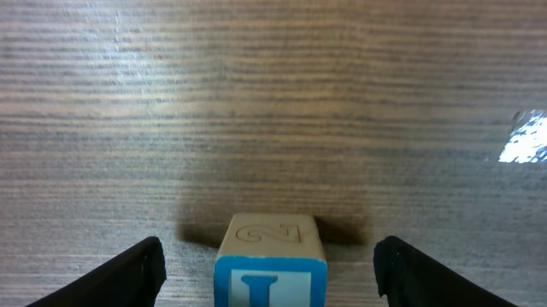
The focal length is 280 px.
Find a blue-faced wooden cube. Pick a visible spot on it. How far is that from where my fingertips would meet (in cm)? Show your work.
Where the fingertips would meet: pixel (271, 252), depth ≈ 9.5 cm
Blue-faced wooden cube: pixel (270, 264), depth ≈ 7.4 cm
Ahead = object depth - fingertip depth = 7.4 - 9.5 = -2.1 cm
Right of the fingertips ≈ 0.0 cm
Down from the fingertips ≈ -0.4 cm
Straight-line distance = √(ahead² + right² + down²) = √((-2.1)² + 0.0² + (-0.4)²) = 2.1 cm
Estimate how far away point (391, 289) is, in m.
0.089
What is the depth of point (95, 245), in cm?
11.0
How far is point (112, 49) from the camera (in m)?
0.096
